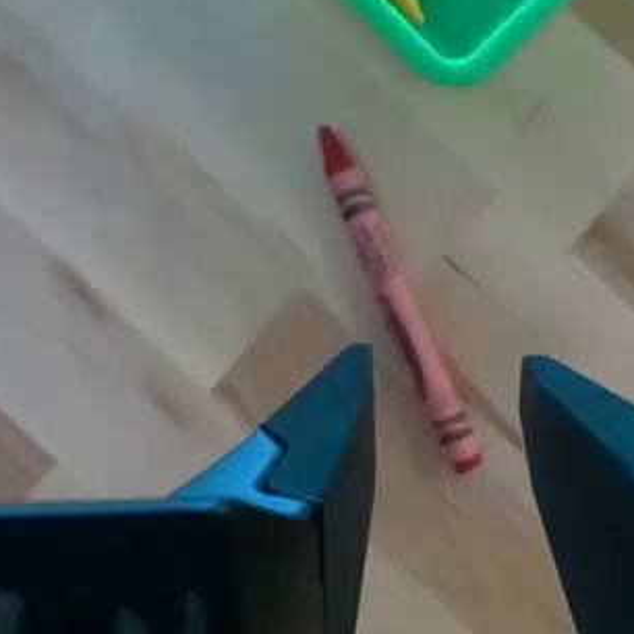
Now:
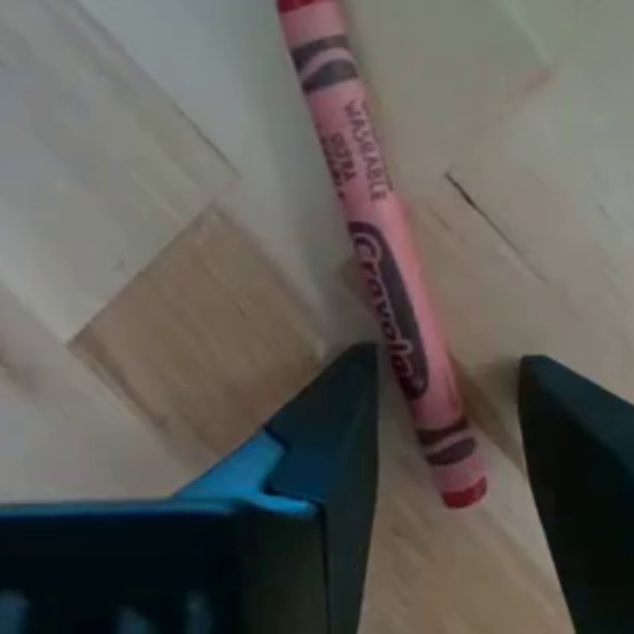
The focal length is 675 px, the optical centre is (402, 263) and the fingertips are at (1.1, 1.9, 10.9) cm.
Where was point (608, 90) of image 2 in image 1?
[530, 197]
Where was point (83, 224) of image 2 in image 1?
[220, 311]
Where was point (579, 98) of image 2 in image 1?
[514, 204]
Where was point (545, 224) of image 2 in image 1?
[505, 280]
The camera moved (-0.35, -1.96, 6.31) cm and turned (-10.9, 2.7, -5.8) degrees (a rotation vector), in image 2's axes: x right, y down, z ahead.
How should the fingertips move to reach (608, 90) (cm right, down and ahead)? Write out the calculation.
Same point in image 1: (530, 197)
Lens distortion: small
With the camera's turn undone = (530, 197) rotated by (10.9, -2.7, 5.8) degrees = (514, 77)
Parallax in x = 514 − 608 = -94 px
Pixels from centre = 514 − 402 = 112 px
Depth = (focal length × move right − pixels from centre × move ahead) ÷ parallax = (675 × (-0.35) − 112 × 6.31) ÷ (-94) = (-236.25 − 706.72) ÷ (-94) = -942.97 ÷ (-94) = 10.0 cm
Right of the camera = (x − centre x) × depth ÷ focal length = (608 − 402) × 10.0 ÷ 675 = 3.1 cm
Down from the camera = (y − centre y) × depth ÷ focal length = (90 − 263) × 10.0 ÷ 675 = -2.6 cm
From the fingertips = (right, down, depth) − fingertips = (3.1, -2.6, 10.0) − (1.1, 1.9, 10.9) = (2.0, -4.5, -0.9) cm
Is that point where the fingertips would close? no
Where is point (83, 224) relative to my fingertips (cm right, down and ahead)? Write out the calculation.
Same point in image 1: (220, 311)
Lens distortion: small
With the camera's turn undone = (220, 311) rotated by (10.9, -2.7, 5.8) degrees = (186, 161)
Parallax in x = 186 − 83 = 103 px
Pixels from centre = 186 − 402 = -216 px
Depth = (focal length × move right − pixels from centre × move ahead) ÷ parallax = (675 × (-0.35) − (-216) × 6.31) ÷ 103 = (-236.25 − (-1362.96)) ÷ 103 = 1126.71 ÷ 103 = 10.9 cm
Right of the camera = (x − centre x) × depth ÷ focal length = (83 − 402) × 10.9 ÷ 675 = -5.2 cm
Down from the camera = (y − centre y) × depth ÷ focal length = (224 − 263) × 10.9 ÷ 675 = -0.6 cm
From the fingertips = (right, down, depth) − fingertips = (-5.2, -0.6, 10.9) − (1.1, 1.9, 10.9) = (-6.3, -2.5, 0.0) cm
Is that point where the fingertips would close? no
